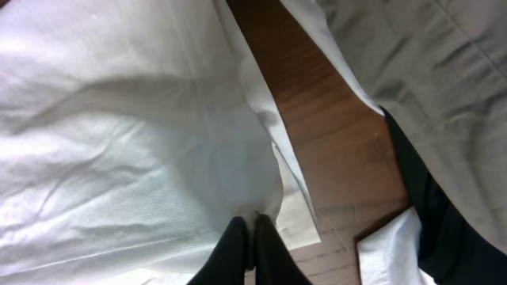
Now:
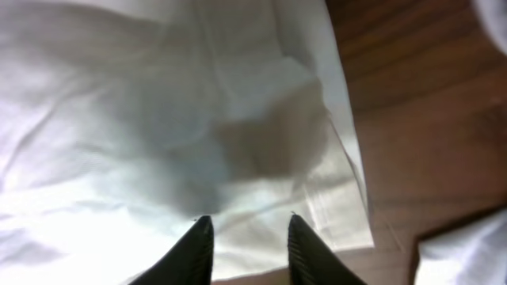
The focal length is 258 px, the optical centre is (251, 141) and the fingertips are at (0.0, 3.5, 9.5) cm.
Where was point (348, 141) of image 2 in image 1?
[293, 164]
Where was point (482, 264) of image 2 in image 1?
[401, 253]
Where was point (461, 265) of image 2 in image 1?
[388, 256]
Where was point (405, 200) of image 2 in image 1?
[339, 206]
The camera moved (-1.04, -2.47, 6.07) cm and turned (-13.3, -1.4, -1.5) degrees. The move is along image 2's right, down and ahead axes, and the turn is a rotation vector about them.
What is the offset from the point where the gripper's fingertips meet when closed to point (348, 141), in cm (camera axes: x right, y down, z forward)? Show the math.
In image 1: (293, 164)
Lens distortion: small
Corrected for the turn = (293, 164) rotated by (13.3, 1.4, 1.5) degrees = (300, 105)
Shift in x = 300 − 348 = -48 px
Pixels from centre = 300 − 251 = 49 px
Depth = (focal length × move right − pixels from centre × move ahead) ÷ shift = (258 × (-1.04) − 49 × 6.07) ÷ (-48) = (-268.32 − 297.43) ÷ (-48) = -565.75 ÷ (-48) = 11.8 cm
Right of the camera = (x − centre x) × depth ÷ focal length = (348 − 251) × 11.8 ÷ 258 = 4.4 cm
Down from the camera = (y − centre y) × depth ÷ focal length = (141 − 141) × 11.8 ÷ 258 = 0.0 cm
From the fingertips = (right, down, depth) − fingertips = (4.4, 0.0, 11.8) − (0.0, 3.5, 9.5) = (4.4, -3.5, 2.3) cm
If I closed now, would that point be between the fingertips? no
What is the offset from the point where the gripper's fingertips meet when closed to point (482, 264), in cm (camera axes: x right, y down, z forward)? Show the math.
In image 1: (401, 253)
Lens distortion: small
Corrected for the turn = (401, 253) rotated by (13.3, 1.4, 1.5) degrees = (397, 192)
Shift in x = 397 − 482 = -85 px
Pixels from centre = 397 − 251 = 146 px
Depth = (focal length × move right − pixels from centre × move ahead) ÷ shift = (258 × (-1.04) − 146 × 6.07) ÷ (-85) = (-268.32 − 886.22) ÷ (-85) = -1154.54 ÷ (-85) = 13.6 cm
Right of the camera = (x − centre x) × depth ÷ focal length = (482 − 251) × 13.6 ÷ 258 = 12.2 cm
Down from the camera = (y − centre y) × depth ÷ focal length = (264 − 141) × 13.6 ÷ 258 = 6.5 cm
From the fingertips = (right, down, depth) − fingertips = (12.2, 6.5, 13.6) − (0.0, 3.5, 9.5) = (12.2, 3.0, 4.1) cm
If I closed now, would that point be between the fingertips? no
